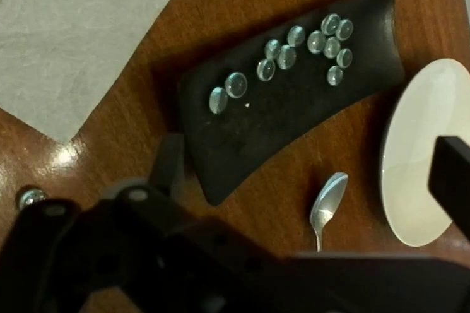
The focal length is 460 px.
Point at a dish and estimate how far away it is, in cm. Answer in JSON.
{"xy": [436, 111], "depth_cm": 56.6}
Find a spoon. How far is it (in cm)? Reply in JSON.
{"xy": [330, 196], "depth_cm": 44.8}
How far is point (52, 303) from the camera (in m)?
0.085
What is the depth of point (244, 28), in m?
0.373
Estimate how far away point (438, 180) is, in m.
0.156
